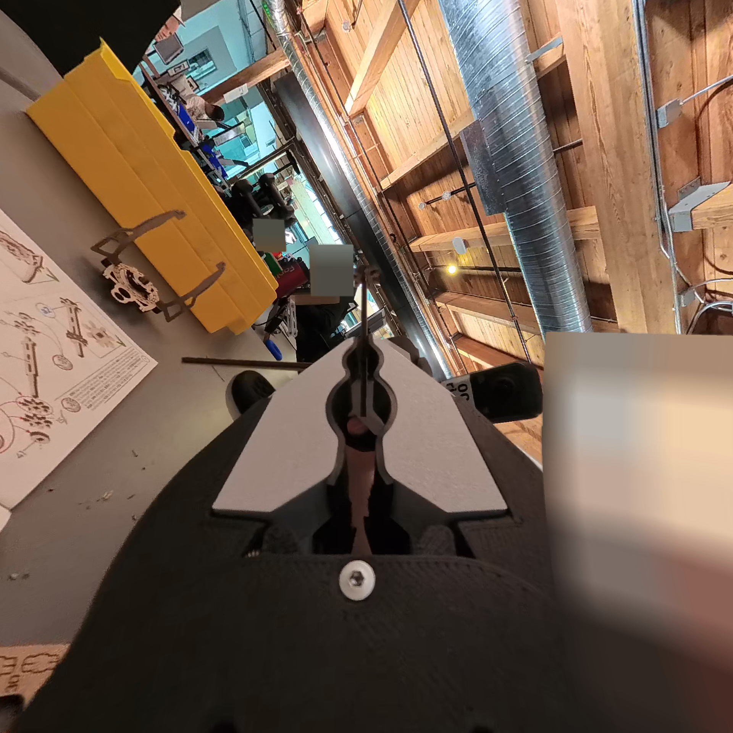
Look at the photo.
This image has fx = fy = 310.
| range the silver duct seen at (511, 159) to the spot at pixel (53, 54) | 2.48 meters |
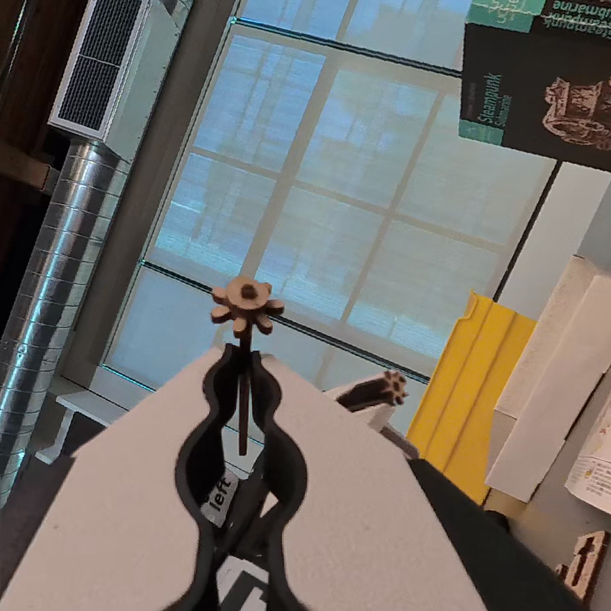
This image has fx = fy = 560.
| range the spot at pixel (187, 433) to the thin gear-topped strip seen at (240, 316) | 0.04 meters |
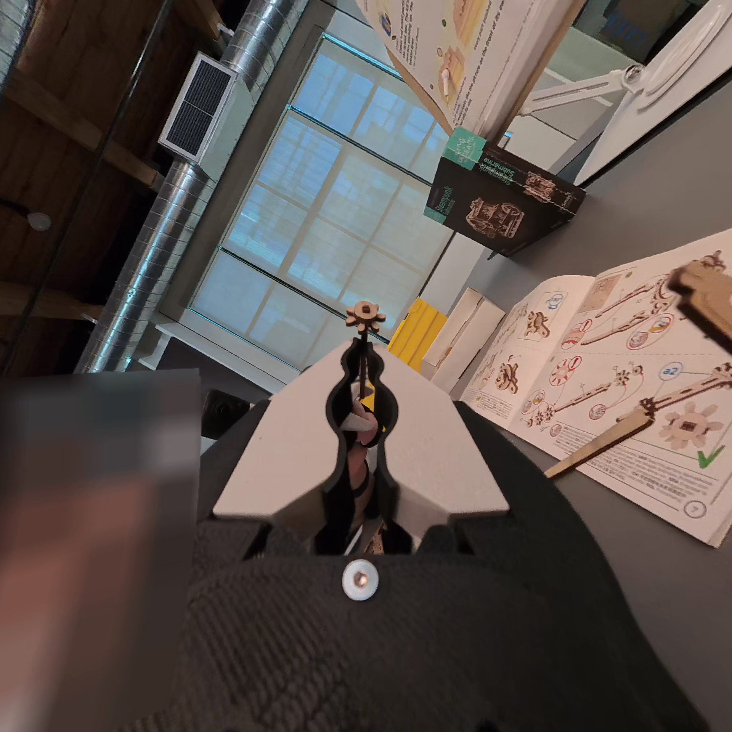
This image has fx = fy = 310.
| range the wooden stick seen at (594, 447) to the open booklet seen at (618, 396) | 0.03 meters |
